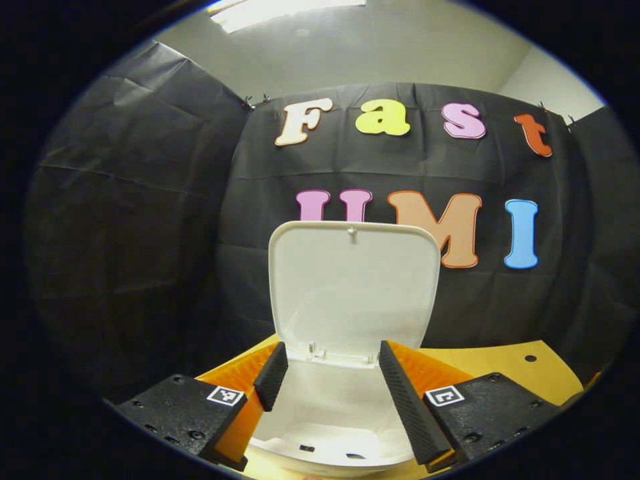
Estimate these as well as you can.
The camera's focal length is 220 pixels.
(1) Pixel x=407, y=156: more than 13 in from the lens or not? Answer yes or no.
Solution: Yes.
(2) Checking: how far is pixel x=158, y=279 from my camera right now in inches? A rough figure will do. Reply in plain English.
Solution: The camera is 23 in from pixel x=158, y=279.
(3) How far does pixel x=491, y=120 lie from the point of view of this shot in inches? A rough figure will do. Reply in plain English.
Solution: The camera is 20 in from pixel x=491, y=120.
(4) Depth to pixel x=289, y=306, please. Report lengths in inches. A rough figure will do. Reply in plain English.
Solution: 10 in, roughly.
(5) Give me the depth of pixel x=446, y=175. Report lengths in inches. A rough figure will do. Reply in plain English.
Solution: It's 24 in away.
(6) Determine the additional camera distance of pixel x=262, y=339 over pixel x=515, y=252. Report lengths in inches. A rough figure will do. Reply in plain English.
Solution: Around 17 in deeper.
